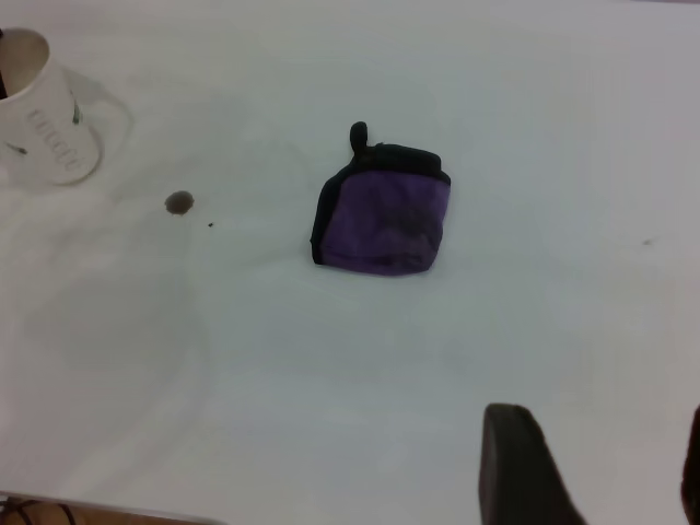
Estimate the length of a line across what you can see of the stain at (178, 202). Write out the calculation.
Real size ~ 2.5 cm
Edge pixels: (169, 212), (189, 193)
Size in the image = sqrt((189 - 169)**2 + (212 - 193)**2) = 28 px
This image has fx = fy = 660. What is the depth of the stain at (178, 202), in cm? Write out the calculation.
Depth = focal length * real size / size in the image = 660 * 2.5 / 28 = 58.9 cm
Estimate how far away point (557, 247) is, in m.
0.543
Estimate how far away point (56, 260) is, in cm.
56.9
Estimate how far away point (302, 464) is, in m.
0.465
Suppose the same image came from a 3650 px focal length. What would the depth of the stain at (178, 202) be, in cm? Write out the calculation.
Depth = focal length * real size / size in the image = 3650 * 2.5 / 28 = 325.9 cm
